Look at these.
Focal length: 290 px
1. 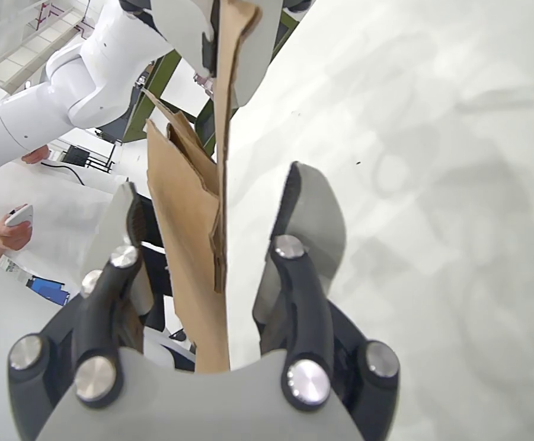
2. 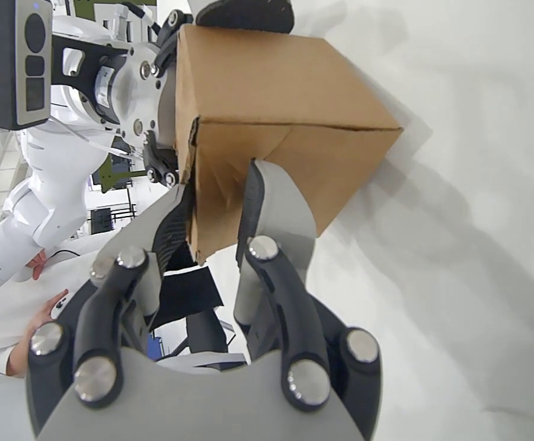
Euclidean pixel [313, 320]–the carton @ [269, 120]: 2.6 in.
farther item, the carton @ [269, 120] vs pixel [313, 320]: The carton @ [269, 120].
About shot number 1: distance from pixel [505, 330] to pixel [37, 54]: 259.7 in.
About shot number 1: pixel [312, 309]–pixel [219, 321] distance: 2.9 in.
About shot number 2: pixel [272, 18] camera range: 5.2 in.
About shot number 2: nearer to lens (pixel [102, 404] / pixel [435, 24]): Pixel [102, 404].
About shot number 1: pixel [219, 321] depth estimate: 5.3 in.
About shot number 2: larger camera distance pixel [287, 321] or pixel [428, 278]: Pixel [428, 278].
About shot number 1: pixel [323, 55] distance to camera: 17.2 in.
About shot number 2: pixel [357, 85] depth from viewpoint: 5.1 in.
